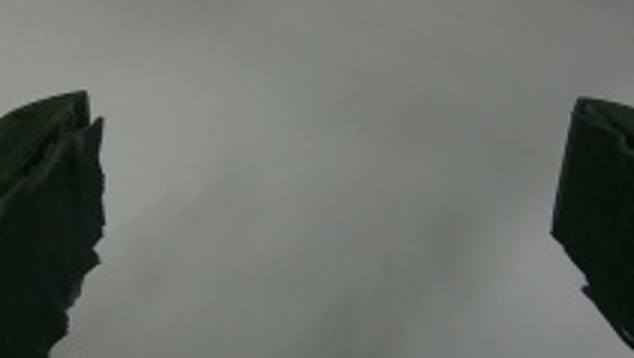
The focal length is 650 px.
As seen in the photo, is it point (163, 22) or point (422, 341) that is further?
point (163, 22)

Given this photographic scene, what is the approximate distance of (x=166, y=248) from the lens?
0.573 feet

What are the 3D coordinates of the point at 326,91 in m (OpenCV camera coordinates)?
(0.003, -0.029, 0.212)

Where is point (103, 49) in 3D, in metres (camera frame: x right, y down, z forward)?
(-0.074, -0.045, 0.217)

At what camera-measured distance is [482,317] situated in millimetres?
170

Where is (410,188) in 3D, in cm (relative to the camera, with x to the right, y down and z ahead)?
(2.6, 0.2, 19.2)

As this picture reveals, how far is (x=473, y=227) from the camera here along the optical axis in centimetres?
18.5

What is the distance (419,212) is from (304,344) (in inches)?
1.98

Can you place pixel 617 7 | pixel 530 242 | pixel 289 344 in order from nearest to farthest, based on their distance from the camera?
pixel 289 344
pixel 530 242
pixel 617 7

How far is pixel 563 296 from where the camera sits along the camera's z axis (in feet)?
0.573

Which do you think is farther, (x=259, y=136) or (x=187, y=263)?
(x=259, y=136)

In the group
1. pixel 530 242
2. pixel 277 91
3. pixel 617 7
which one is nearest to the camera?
pixel 530 242

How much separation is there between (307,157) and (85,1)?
0.355 feet

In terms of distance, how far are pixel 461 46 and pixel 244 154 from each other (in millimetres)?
88

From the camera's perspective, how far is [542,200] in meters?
0.192

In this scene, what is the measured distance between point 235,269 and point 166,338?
2.5cm

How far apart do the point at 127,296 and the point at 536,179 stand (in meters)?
0.119

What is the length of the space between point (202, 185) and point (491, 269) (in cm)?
8.2

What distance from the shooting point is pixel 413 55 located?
224 millimetres

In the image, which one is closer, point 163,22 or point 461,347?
point 461,347

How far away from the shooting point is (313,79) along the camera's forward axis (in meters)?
0.215

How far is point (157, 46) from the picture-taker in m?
0.220

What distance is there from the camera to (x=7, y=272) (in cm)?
7.0
